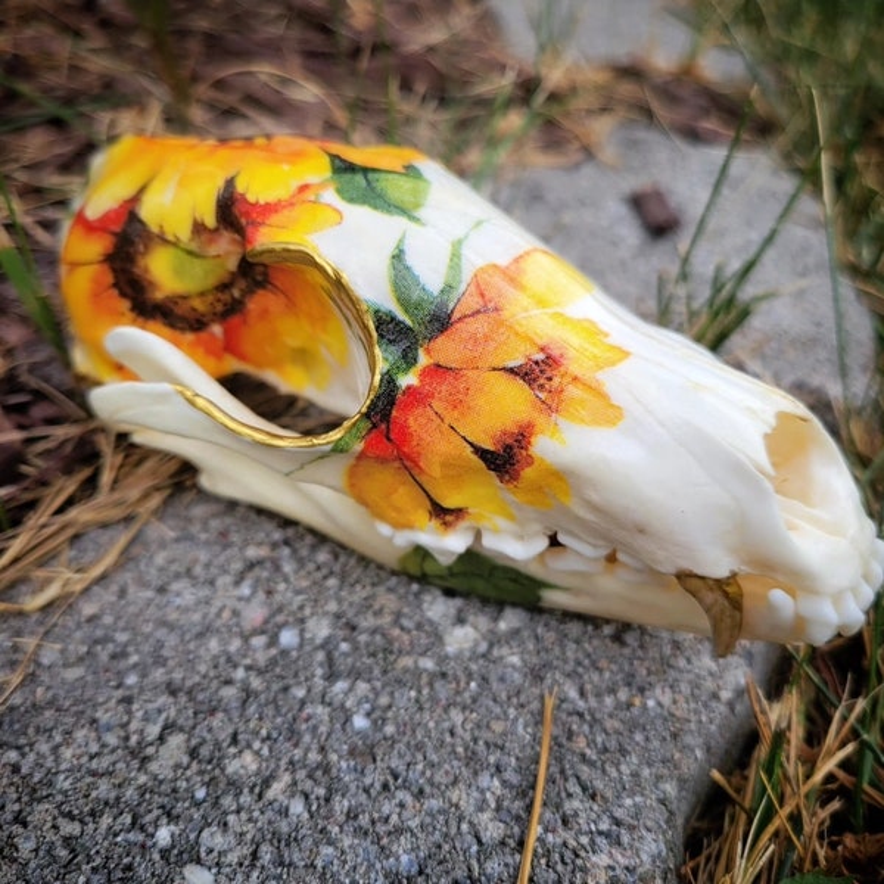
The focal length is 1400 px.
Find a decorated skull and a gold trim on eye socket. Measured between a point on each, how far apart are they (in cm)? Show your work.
Decorated skull: at (451, 391), depth ≈ 20.1 cm
Gold trim on eye socket: at (352, 321), depth ≈ 20.8 cm
Offset in the image plane ≈ 1.8 cm
Depth offset = 20.8 − 20.1 = 0.7 cm
Distance = √(offset in the image plane² + depth offset²) = √(1.8² + 0.7²) = 1.9 cm
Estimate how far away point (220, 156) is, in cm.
22.1
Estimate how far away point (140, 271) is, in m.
0.22
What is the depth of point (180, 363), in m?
0.22
